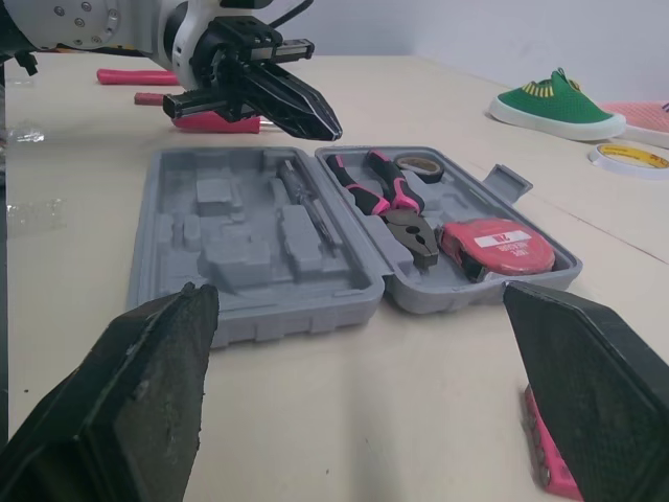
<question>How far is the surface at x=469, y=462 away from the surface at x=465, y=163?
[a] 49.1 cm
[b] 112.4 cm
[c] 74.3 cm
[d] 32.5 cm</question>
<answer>[d] 32.5 cm</answer>
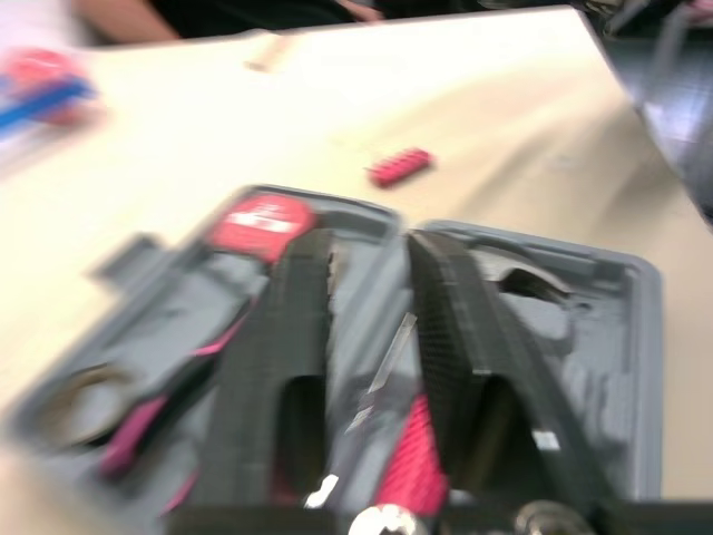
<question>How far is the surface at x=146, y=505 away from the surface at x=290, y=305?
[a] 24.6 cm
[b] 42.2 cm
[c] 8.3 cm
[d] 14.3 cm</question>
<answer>[d] 14.3 cm</answer>
